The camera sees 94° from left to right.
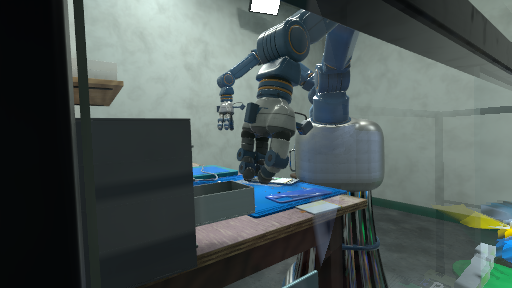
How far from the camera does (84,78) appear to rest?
43mm

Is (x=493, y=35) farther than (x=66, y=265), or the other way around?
(x=493, y=35)

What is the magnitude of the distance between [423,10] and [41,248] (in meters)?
0.165

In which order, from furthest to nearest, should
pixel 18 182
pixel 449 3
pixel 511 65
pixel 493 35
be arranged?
pixel 511 65 → pixel 493 35 → pixel 449 3 → pixel 18 182

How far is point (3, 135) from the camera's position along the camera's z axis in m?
0.035

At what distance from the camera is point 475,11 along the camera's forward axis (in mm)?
172

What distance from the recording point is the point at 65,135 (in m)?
0.039

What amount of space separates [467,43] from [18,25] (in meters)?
0.227

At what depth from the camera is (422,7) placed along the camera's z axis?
0.119 meters

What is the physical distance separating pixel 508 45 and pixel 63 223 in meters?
0.363

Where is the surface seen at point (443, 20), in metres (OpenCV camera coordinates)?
(0.106, -0.070, 0.135)

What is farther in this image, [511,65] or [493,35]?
[511,65]

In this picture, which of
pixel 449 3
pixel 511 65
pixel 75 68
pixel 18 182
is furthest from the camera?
pixel 75 68

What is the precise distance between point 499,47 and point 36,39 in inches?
12.51

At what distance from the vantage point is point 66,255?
3.9 cm

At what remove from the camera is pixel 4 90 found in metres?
0.035

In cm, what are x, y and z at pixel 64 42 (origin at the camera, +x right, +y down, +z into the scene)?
(-3.2, -1.7, 4.0)

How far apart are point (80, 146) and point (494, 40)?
0.390 metres

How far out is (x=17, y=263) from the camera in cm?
3.6

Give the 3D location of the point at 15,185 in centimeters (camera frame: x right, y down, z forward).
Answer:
(-3.6, 0.6, 3.6)

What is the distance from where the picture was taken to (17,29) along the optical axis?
0.117 ft

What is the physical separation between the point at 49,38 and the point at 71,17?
7.912 feet

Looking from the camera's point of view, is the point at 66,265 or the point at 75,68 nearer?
the point at 66,265
